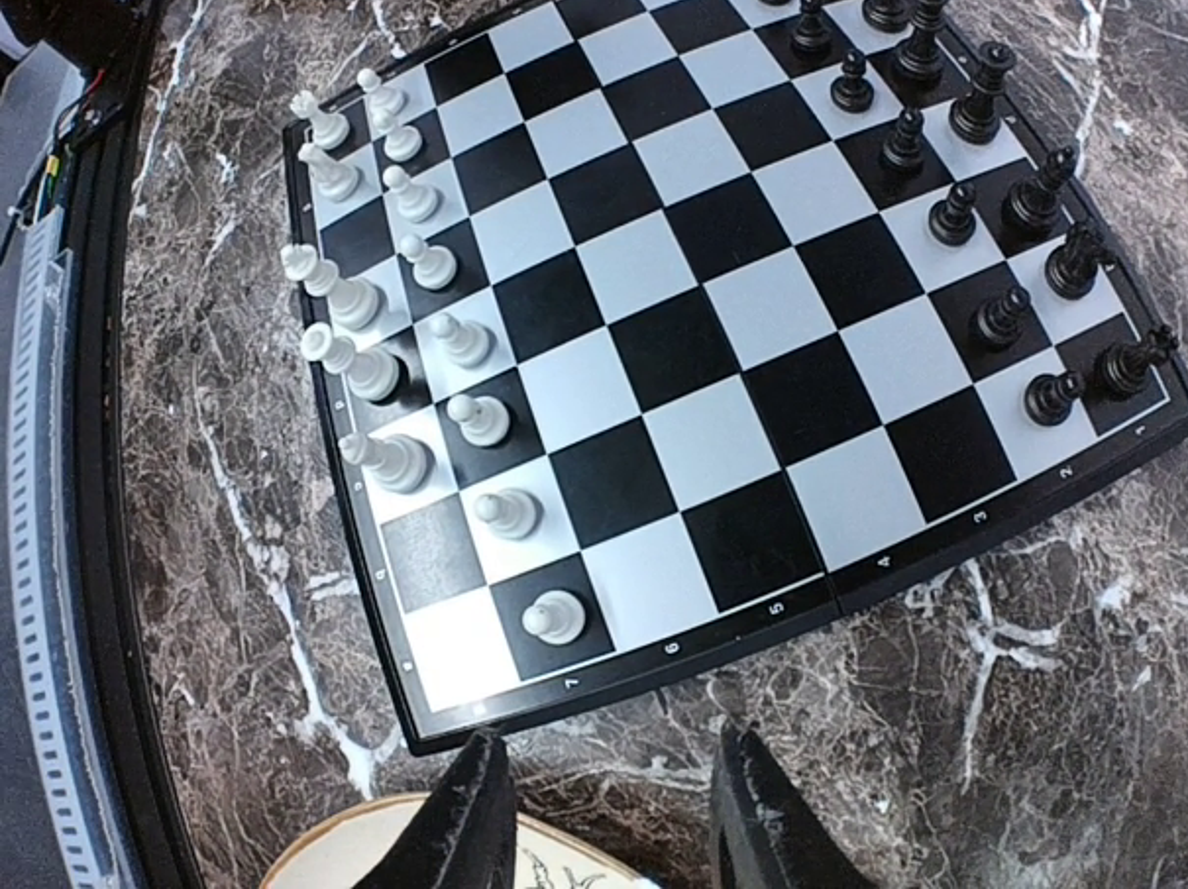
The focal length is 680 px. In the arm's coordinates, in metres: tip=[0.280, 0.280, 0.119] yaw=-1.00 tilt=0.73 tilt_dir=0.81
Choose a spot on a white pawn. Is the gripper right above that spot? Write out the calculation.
White pawn: pixel (482, 418)
Where the gripper would land: (681, 684)
Error right in the image ≈ -0.058 m
Error up in the image ≈ 0.079 m
Image right, in the arm's axes = (cos(yaw), sin(yaw)) = (cos(-1.00), sin(-1.00)) = (0.540, -0.841)
Image up, in the arm's axes = (-sin(yaw), cos(yaw)) = (0.841, 0.540)
Move = error right × image right + error up × image up = -0.058 × (0.540, -0.841) + 0.079 × (0.841, 0.540) = (0.035, 0.091) m
New position = tip + move = (0.280, 0.280) + (0.035, 0.091) = (0.315, 0.371) m
Distance to move = √(0.035² + 0.091²) = 0.097 m
Lined up (within 0.02 m)? 0.097 ≥ 0.02, so no
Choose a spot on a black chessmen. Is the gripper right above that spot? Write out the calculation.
Black chessmen: pixel (974, 122)
Where the gripper would land: (681, 684)
Error right in the image ≈ 0.109 m
Error up in the image ≈ 0.171 m
Image right, in the arm's axes = (cos(yaw), sin(yaw)) = (cos(-1.00), sin(-1.00)) = (0.540, -0.841)
Image up, in the arm's axes = (-sin(yaw), cos(yaw)) = (0.841, 0.540)
Move = error right × image right + error up × image up = 0.109 × (0.540, -0.841) + 0.171 × (0.841, 0.540) = (0.203, 0.001) m
New position = tip + move = (0.280, 0.280) + (0.203, 0.001) = (0.483, 0.281) m
Distance to move = √(0.203² + 0.001²) = 0.203 m
Lined up (within 0.02 m)? 0.203 ≥ 0.02, so no
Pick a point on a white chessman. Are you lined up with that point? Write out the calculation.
White chessman: pixel (395, 458)
Where the gripper would land: (681, 684)
Error right in the image ≈ -0.088 m
Error up in the image ≈ 0.067 m
Image right, in the arm's axes = (cos(yaw), sin(yaw)) = (cos(-1.00), sin(-1.00)) = (0.540, -0.841)
Image up, in the arm's axes = (-sin(yaw), cos(yaw)) = (0.841, 0.540)
Move = error right × image right + error up × image up = -0.088 × (0.540, -0.841) + 0.067 × (0.841, 0.540) = (0.009, 0.110) m
New position = tip + move = (0.280, 0.280) + (0.009, 0.110) = (0.289, 0.390) m
Distance to move = √(0.009² + 0.110²) = 0.110 m
Lined up (within 0.02 m)? 0.110 ≥ 0.02, so no
